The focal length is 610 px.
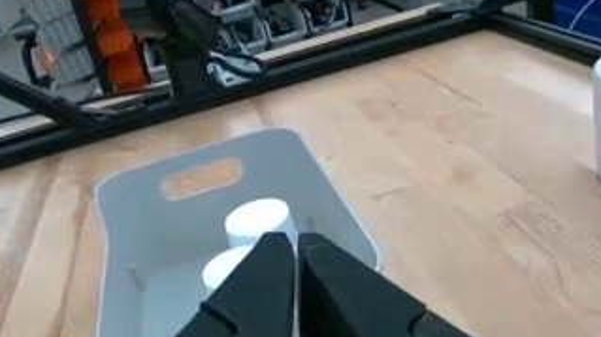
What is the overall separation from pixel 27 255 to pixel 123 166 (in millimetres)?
159

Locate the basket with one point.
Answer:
(210, 243)

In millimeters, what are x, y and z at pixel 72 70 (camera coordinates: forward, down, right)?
(2691, -453, -1056)

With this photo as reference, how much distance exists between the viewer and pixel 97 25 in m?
2.496

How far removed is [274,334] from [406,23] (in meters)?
0.778

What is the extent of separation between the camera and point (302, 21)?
244.1 cm

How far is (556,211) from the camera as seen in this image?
1.340 ft

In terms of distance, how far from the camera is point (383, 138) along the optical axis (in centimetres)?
55.8

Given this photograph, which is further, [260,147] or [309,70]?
[309,70]

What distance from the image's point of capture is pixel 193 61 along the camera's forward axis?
713 mm

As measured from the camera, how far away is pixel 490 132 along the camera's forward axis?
52.6 centimetres

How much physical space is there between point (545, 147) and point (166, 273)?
0.300 metres

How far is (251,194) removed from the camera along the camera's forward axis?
16.56 inches

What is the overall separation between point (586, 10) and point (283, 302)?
2940 millimetres

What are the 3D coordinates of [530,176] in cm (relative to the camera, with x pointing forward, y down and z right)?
(45.4, 0.5, 16.1)

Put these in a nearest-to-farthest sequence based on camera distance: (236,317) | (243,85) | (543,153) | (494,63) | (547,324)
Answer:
(236,317) → (547,324) → (543,153) → (494,63) → (243,85)

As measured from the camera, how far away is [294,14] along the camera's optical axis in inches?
95.54
